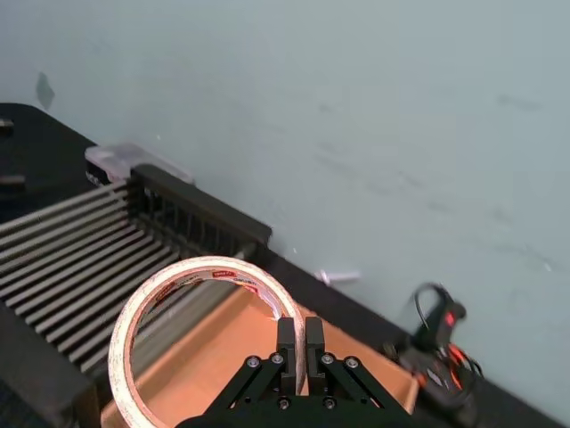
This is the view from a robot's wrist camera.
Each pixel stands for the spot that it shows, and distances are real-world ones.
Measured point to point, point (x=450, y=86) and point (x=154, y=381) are 38 cm apart.
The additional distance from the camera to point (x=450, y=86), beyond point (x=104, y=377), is 10 cm.
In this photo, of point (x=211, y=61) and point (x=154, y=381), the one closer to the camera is point (x=154, y=381).
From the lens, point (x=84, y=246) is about 43 cm away.
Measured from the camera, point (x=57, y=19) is 62 cm away.
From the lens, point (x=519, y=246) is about 35 cm away.
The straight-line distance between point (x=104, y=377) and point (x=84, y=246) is 24 cm.
